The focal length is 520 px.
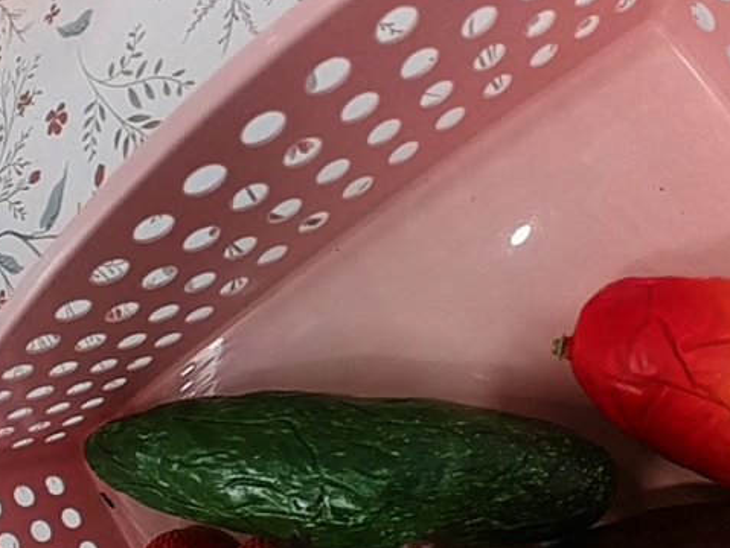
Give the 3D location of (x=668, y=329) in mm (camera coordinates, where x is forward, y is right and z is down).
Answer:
(94, 62, 11)

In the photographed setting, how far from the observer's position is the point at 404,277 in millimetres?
148

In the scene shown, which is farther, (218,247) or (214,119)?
(218,247)

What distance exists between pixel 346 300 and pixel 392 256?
19 mm

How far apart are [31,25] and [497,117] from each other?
254 mm

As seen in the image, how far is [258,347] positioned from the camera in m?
0.163

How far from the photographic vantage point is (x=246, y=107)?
8.0 cm

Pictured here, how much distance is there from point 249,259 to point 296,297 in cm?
3.1

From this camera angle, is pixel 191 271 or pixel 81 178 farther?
pixel 81 178

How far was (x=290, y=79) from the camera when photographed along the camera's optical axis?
0.261 feet

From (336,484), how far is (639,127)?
0.406 ft

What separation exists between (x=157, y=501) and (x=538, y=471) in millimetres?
108

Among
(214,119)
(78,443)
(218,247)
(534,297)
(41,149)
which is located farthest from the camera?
(41,149)

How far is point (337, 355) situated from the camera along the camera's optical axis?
0.507 feet

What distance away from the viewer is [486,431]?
11.5 centimetres

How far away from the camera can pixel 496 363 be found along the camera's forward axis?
0.139m

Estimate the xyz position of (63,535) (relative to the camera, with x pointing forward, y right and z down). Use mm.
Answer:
(157, -115, 99)

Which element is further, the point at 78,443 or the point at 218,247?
the point at 78,443

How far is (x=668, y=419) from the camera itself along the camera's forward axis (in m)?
0.091

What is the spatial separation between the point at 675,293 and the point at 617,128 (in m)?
0.055

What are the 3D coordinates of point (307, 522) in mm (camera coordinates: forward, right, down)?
(115, -14, 60)

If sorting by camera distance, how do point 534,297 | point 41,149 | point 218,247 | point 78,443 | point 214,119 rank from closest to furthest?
1. point 214,119
2. point 218,247
3. point 534,297
4. point 78,443
5. point 41,149

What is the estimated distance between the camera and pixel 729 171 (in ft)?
0.391
